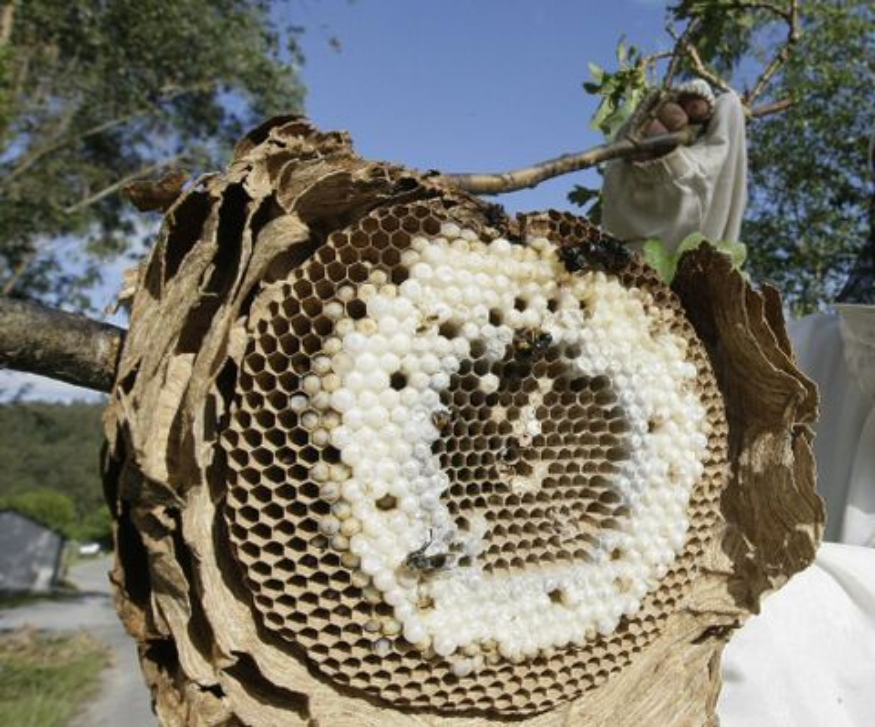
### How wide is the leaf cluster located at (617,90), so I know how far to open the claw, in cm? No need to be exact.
6 cm

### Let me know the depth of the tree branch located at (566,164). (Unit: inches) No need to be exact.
38 in

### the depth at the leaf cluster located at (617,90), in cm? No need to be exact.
142 cm

